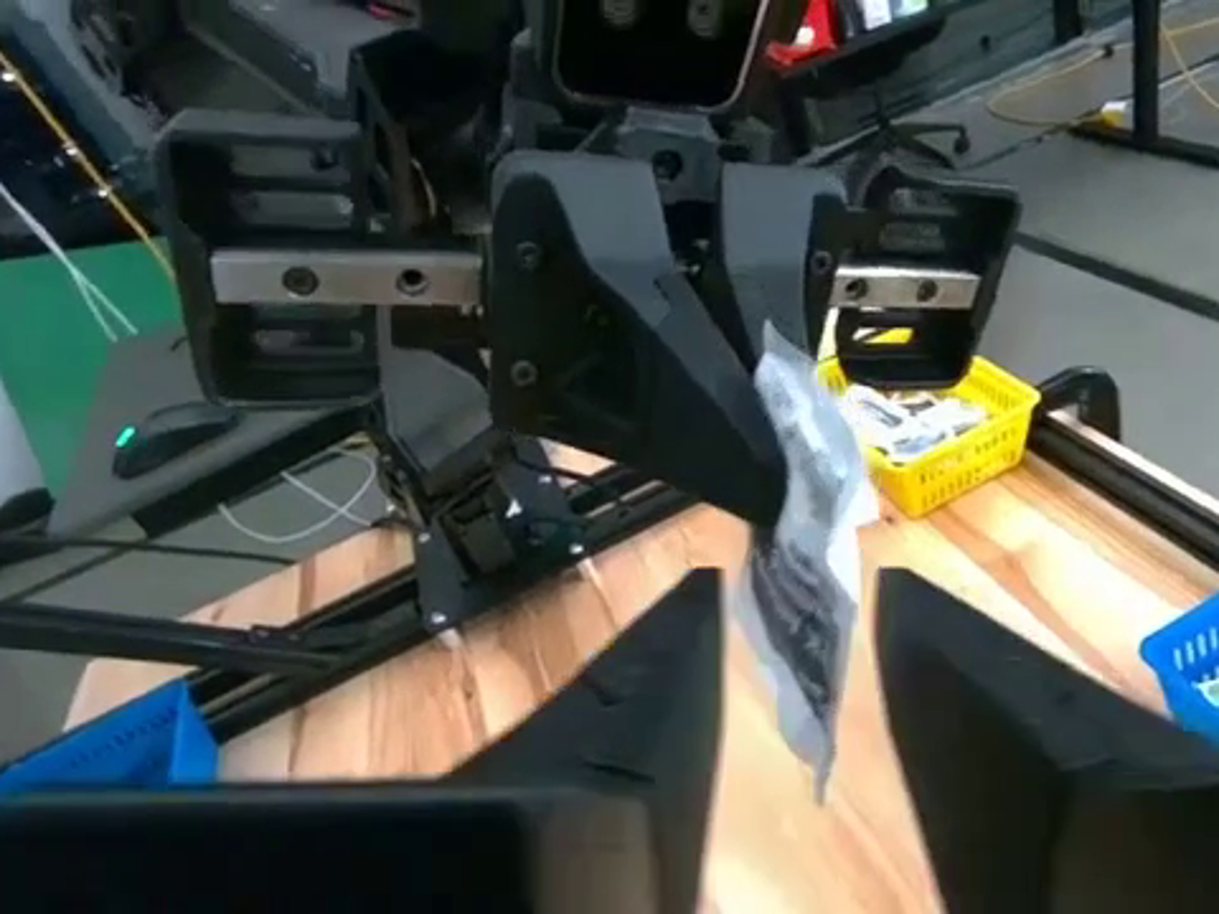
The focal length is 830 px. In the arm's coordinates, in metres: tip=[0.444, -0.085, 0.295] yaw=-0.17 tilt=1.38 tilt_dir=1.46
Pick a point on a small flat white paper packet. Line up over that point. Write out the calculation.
Small flat white paper packet: at (798, 572)
Where the gripper would land: (817, 622)
Error right in the image ≈ -0.001 m
Error up in the image ≈ 0.008 m
Image right, in the arm's axes = (cos(yaw), sin(yaw)) = (cos(-0.17), sin(-0.17)) = (0.986, -0.169)
Image up, in the arm's axes = (-sin(yaw), cos(yaw)) = (0.169, 0.986)
Move = error right × image right + error up × image up = -0.001 × (0.986, -0.169) + 0.008 × (0.169, 0.986) = (0.000, 0.008) m
Target = tip + move = (0.444, -0.085) + (0.000, 0.008) = (0.444, -0.077) m
Length of the move = √(0.000² + 0.008²) = 0.008 m
Already lined up (within 0.02 m)? 0.008 < 0.02, so yes
